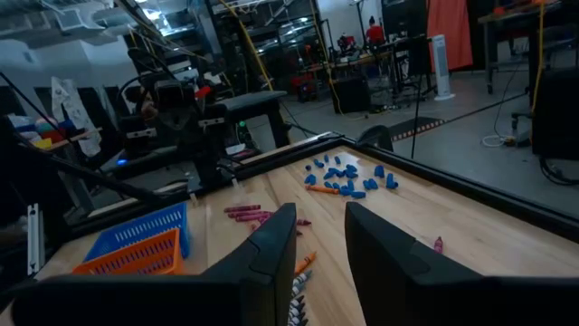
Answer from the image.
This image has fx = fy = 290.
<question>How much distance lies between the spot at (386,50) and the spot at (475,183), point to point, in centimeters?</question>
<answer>approx 441.2 cm</answer>
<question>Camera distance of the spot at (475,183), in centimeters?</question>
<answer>Depth: 43.0 cm.</answer>
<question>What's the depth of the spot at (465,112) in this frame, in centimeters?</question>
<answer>336.7 cm.</answer>
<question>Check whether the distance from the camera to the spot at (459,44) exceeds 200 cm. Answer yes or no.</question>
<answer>yes</answer>
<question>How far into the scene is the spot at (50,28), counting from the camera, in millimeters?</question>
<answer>Maybe 3767 mm.</answer>
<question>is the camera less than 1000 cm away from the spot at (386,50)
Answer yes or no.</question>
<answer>yes</answer>
